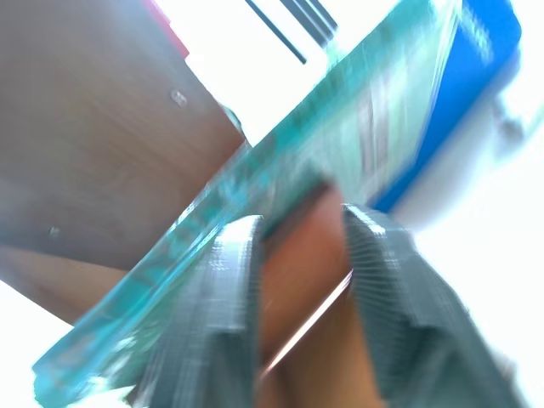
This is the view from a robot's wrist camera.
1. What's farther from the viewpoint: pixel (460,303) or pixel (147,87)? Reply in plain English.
Ranking pixel (460,303) and pixel (147,87) by depth, the farther comes out as pixel (147,87).
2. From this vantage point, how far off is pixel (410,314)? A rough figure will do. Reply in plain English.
By my estimate, pixel (410,314) is 6 centimetres from the camera.
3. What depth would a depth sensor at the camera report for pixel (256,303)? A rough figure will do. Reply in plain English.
The depth of pixel (256,303) is 8 centimetres.
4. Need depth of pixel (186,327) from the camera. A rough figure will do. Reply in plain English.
In this image, the depth of pixel (186,327) is roughly 6 centimetres.
